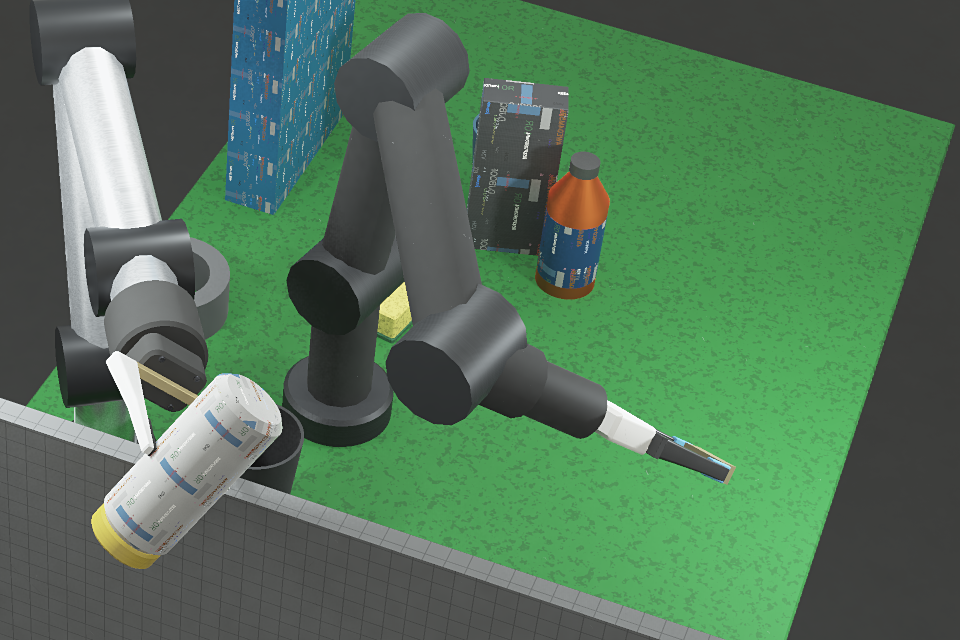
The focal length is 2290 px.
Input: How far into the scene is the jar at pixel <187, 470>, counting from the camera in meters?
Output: 1.62
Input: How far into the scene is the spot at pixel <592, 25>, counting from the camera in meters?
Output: 2.75
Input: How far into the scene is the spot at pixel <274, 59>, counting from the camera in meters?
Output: 2.29
